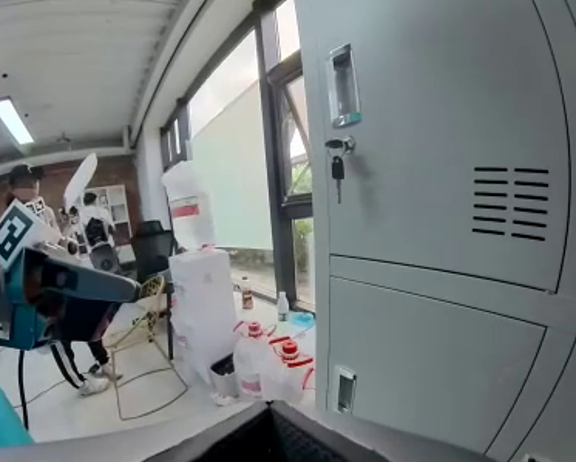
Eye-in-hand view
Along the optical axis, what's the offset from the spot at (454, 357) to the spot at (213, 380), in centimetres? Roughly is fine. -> 96cm
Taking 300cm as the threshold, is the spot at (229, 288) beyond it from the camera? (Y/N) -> N
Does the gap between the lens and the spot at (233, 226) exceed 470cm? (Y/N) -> N
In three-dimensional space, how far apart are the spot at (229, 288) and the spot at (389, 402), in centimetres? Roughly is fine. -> 122cm
